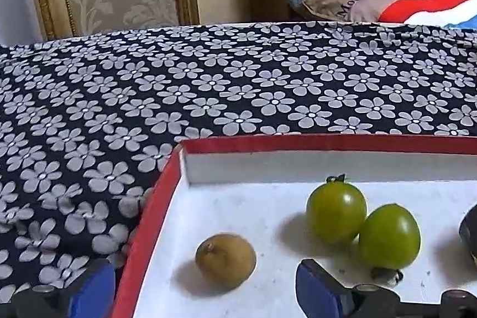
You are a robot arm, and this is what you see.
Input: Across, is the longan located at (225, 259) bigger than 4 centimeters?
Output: No.
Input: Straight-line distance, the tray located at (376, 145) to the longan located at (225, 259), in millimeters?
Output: The tray located at (376, 145) and the longan located at (225, 259) sit about 126 millimeters from each other.
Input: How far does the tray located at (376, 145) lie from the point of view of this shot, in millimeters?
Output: The camera is separated from the tray located at (376, 145) by 249 millimeters.
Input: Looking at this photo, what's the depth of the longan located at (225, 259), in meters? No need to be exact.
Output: In this image, the depth of the longan located at (225, 259) is roughly 0.20 meters.
